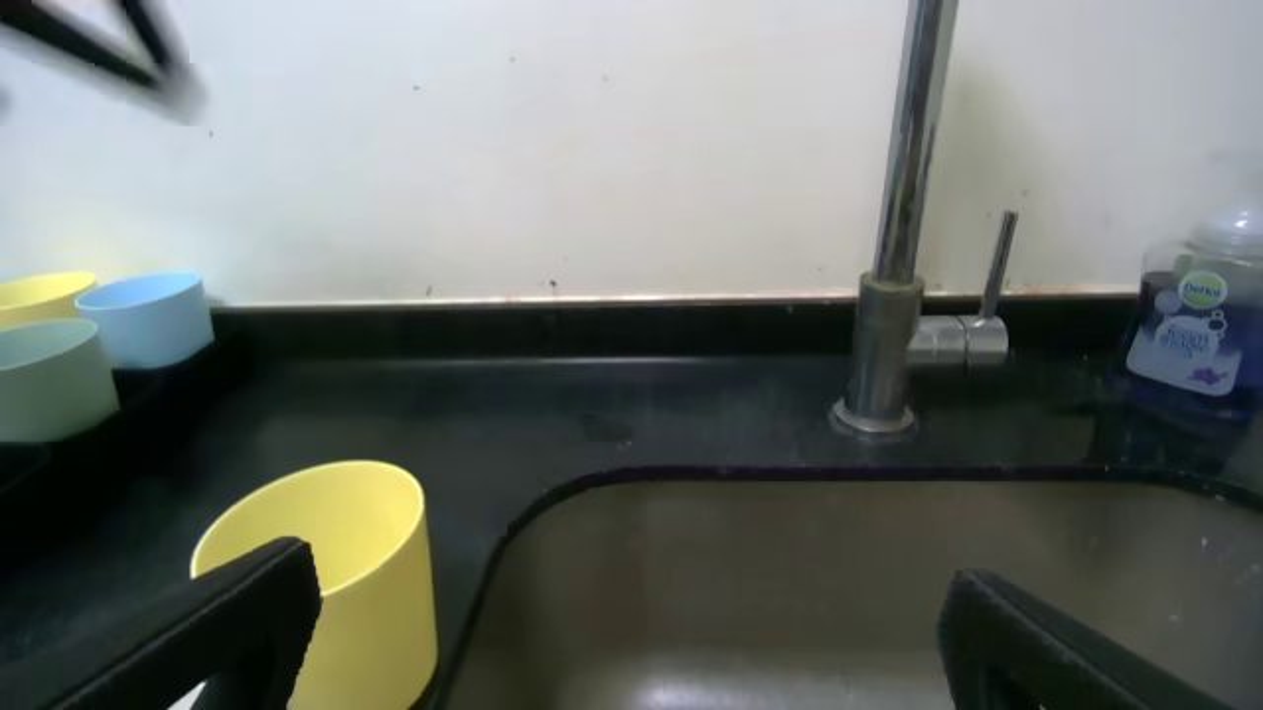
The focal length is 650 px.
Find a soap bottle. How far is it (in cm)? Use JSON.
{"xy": [1194, 334], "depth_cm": 42.4}
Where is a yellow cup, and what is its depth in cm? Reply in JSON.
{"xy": [348, 503], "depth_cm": 27.3}
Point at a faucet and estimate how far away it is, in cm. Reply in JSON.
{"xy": [900, 338], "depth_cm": 39.4}
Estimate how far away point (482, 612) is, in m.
0.306
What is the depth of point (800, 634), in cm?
43.9
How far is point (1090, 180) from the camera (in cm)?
47.0
